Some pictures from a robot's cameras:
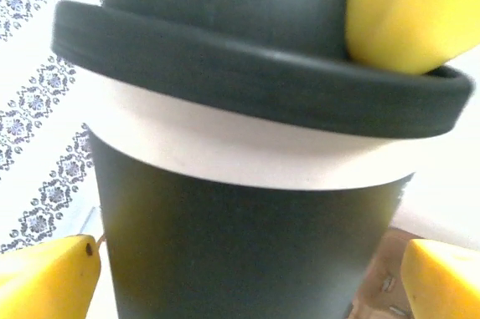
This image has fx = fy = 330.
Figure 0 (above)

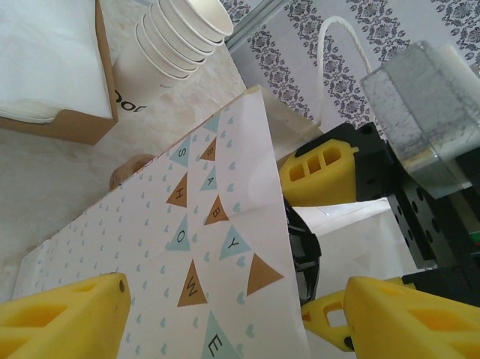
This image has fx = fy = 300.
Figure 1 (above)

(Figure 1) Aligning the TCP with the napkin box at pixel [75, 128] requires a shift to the left.
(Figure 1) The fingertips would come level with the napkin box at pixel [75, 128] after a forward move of 251 millimetres.
